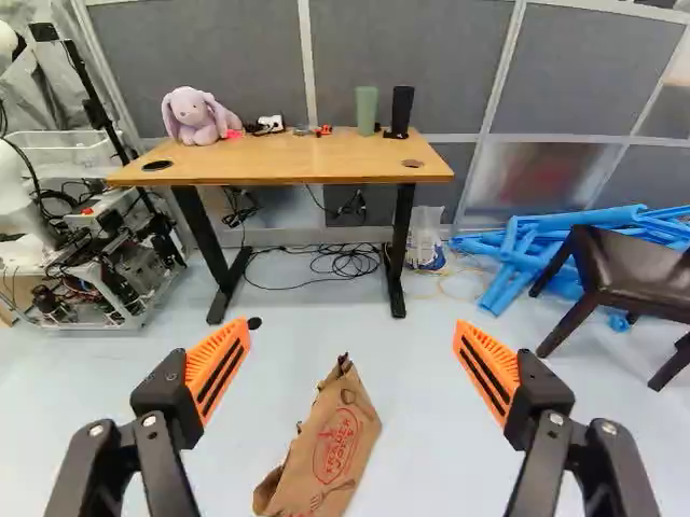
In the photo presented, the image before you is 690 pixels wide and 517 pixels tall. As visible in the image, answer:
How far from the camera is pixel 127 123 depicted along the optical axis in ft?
3.844

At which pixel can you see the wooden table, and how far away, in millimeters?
[291,162], 868 millimeters

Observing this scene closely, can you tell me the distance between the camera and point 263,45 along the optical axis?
1.083 metres

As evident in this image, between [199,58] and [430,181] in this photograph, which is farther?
[199,58]

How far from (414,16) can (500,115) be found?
0.644 m

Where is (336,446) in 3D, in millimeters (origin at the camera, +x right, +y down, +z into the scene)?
(-50, 486, 701)

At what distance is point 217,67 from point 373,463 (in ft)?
5.484

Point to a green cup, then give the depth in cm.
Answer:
(368, 109), 106.8 cm

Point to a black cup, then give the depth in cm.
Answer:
(400,109), 110.7 cm

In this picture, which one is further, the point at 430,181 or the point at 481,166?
the point at 481,166

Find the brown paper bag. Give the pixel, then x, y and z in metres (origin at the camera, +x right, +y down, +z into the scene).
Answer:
(332, 443), at (-0.060, 0.467, 0.687)

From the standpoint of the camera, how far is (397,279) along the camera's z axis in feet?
4.432

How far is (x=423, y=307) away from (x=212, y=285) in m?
1.117

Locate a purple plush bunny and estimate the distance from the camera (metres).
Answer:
(197, 115), 0.936 metres

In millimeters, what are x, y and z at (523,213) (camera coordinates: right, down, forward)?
(1129, -369, 1726)

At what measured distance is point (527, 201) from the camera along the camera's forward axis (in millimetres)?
1675

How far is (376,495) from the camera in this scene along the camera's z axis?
75.9 centimetres

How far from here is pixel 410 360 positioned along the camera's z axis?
1.089 m

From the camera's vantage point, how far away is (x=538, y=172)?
5.122 feet

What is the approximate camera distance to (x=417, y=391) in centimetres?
99.1

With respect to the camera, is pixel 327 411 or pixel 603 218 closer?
pixel 327 411

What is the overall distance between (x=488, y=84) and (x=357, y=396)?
151.3cm
